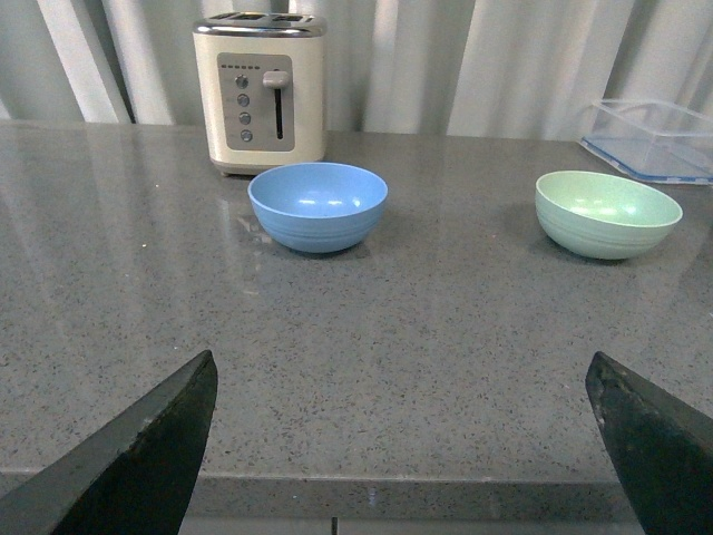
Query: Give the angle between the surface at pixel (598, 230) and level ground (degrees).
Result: About 74°
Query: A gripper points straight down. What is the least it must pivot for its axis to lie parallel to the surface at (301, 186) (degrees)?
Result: About 23°
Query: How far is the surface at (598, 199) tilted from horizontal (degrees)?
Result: About 57°
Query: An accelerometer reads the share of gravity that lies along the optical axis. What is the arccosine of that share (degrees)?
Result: About 59°
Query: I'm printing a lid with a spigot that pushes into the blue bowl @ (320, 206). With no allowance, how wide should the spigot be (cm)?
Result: About 12.9 cm
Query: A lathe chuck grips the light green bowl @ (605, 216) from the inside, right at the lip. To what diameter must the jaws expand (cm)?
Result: About 12.5 cm
